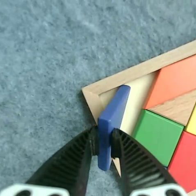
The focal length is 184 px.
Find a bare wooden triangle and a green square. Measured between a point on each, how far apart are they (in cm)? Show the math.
Bare wooden triangle: at (179, 108), depth ≈ 14.6 cm
Green square: at (156, 132), depth ≈ 14.4 cm
Difference across the image ≈ 2.6 cm
Depth difference = 14.6 - 14.4 = 0.2 cm
Straight-line distance = √(difference across the image² + depth difference²) = √(2.6² + 0.2²) = 2.6 cm
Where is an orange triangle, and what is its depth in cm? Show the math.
Position in the image: (181, 78)
Opposite edges: (173, 63), (186, 93)
Span in pixels = √((186 - 173)² + (93 - 63)²) = 33 px
Physical span ≈ 2.6 cm
Distance = focal length · physical span / span in pixels = 184 · 2.6 / 33 = 14.5 cm
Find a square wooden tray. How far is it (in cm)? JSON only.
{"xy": [144, 68], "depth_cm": 14.3}
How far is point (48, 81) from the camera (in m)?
0.142
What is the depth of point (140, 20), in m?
0.150
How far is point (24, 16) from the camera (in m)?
0.139
